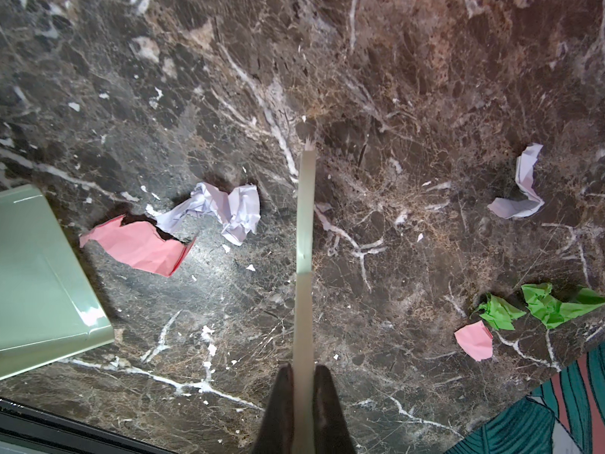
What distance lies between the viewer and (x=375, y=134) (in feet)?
0.673

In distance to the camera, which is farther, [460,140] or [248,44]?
[460,140]

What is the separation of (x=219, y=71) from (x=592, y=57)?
0.949 feet

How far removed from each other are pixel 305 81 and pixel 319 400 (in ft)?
0.593

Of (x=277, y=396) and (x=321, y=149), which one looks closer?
(x=277, y=396)

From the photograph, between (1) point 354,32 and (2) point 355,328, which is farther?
(2) point 355,328

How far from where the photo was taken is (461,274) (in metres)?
0.275

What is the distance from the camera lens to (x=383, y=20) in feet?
0.583

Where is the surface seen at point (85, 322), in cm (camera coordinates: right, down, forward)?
(-19.6, 8.1, 22.5)

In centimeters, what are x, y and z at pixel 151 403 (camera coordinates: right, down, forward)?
(-16.8, 18.3, 27.4)

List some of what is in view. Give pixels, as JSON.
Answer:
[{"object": "brush", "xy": [303, 235]}]

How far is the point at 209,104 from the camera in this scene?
17.9cm

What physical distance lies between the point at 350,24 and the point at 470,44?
0.303 feet

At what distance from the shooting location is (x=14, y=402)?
24.5 centimetres

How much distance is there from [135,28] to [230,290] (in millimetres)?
190

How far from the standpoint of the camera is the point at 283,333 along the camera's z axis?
0.266 m

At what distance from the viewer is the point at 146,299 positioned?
22.7 centimetres

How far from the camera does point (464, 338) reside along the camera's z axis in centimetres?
30.3
